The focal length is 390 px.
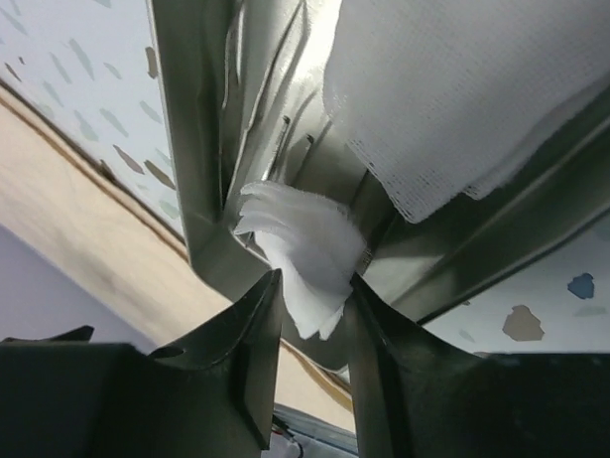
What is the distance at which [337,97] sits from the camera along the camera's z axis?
0.09 metres

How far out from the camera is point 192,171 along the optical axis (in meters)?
0.13

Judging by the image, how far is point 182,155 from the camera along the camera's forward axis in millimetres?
123

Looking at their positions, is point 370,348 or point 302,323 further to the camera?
point 302,323

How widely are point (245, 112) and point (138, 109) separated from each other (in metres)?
0.07

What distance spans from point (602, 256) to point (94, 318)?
38.75 inches

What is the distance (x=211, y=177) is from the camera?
0.14 meters

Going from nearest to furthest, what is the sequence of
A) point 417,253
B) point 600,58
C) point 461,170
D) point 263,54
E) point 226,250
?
point 600,58
point 461,170
point 263,54
point 417,253
point 226,250

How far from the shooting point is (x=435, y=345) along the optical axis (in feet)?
0.26

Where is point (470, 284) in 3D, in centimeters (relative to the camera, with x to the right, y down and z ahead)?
(4.5, 1.5, 10.3)

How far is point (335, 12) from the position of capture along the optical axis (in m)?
0.09

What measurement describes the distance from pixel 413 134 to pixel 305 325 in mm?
85

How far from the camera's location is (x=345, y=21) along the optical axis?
79mm

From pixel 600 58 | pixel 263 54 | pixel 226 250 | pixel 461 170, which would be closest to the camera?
pixel 600 58

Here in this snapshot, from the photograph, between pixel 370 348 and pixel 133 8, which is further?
pixel 133 8

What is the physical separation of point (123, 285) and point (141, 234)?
0.26 meters

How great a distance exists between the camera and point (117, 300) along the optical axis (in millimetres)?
641

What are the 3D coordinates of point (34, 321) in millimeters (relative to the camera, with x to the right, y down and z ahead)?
(-576, 196, 835)

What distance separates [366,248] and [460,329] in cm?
5.2

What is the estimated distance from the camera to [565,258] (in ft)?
0.33

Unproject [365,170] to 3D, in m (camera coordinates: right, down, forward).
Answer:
(0.018, -0.017, 0.117)

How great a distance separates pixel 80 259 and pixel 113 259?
168mm

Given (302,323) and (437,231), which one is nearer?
(437,231)
